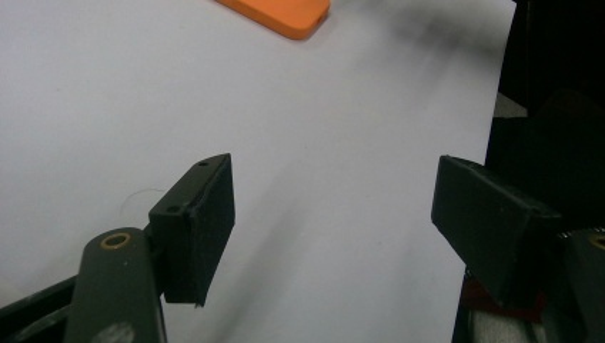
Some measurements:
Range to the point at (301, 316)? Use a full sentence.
The point at (301, 316) lies at roughly 5.6 inches from the camera.
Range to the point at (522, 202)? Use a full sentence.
The point at (522, 202) lies at roughly 2.8 inches from the camera.
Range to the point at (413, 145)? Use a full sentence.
The point at (413, 145) lies at roughly 8.9 inches from the camera.
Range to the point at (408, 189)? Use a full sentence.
The point at (408, 189) lies at roughly 7.9 inches from the camera.
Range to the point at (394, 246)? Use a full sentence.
The point at (394, 246) lies at roughly 6.9 inches from the camera.
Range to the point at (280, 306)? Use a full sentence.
The point at (280, 306) lies at roughly 5.6 inches from the camera.
